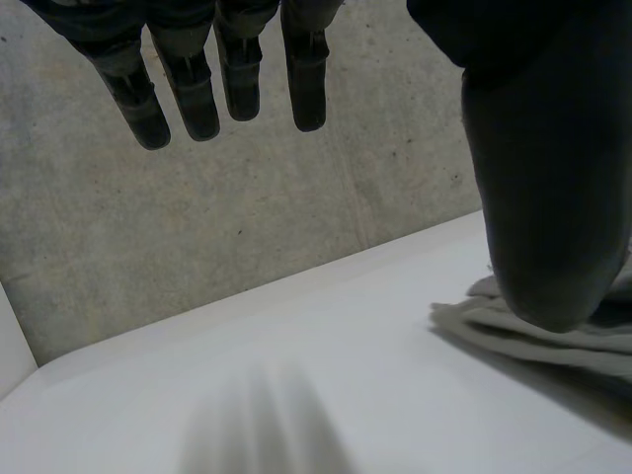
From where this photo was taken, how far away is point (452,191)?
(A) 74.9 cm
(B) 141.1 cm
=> A
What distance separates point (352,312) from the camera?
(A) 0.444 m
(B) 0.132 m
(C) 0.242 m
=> A
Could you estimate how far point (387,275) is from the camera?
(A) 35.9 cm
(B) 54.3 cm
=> B
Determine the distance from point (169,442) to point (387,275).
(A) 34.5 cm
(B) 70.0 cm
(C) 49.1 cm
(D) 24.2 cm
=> A
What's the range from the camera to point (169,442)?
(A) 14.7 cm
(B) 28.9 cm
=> B
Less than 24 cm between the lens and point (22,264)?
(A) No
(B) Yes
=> A
